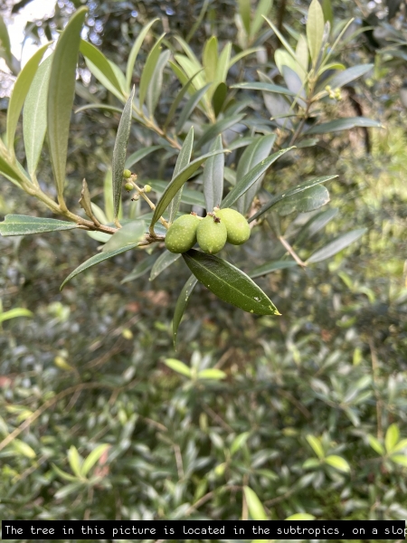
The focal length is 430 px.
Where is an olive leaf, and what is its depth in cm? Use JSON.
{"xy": [229, 282], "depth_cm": 19.4}
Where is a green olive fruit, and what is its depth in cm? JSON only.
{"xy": [212, 234], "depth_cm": 18.0}
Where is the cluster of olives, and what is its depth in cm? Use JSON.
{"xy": [207, 231], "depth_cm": 18.1}
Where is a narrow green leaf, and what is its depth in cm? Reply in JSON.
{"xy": [63, 94], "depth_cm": 17.9}
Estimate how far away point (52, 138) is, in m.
0.18
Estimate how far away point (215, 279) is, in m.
0.20
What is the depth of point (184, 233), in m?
0.18
